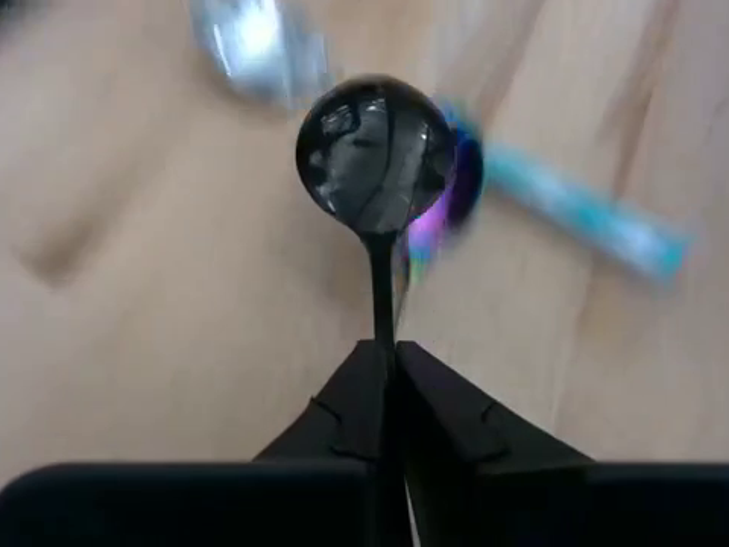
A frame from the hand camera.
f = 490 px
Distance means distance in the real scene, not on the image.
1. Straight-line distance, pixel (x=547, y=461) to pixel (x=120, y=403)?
11.0 cm
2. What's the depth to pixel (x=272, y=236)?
14.9 cm
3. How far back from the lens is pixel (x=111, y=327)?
13.5 cm
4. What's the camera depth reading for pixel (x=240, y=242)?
14.7 cm
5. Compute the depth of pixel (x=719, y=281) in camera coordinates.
15.0 cm
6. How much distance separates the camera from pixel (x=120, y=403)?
12.6 cm
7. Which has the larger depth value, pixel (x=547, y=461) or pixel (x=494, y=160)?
pixel (x=494, y=160)
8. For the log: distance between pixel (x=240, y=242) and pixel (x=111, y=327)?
4.4 cm
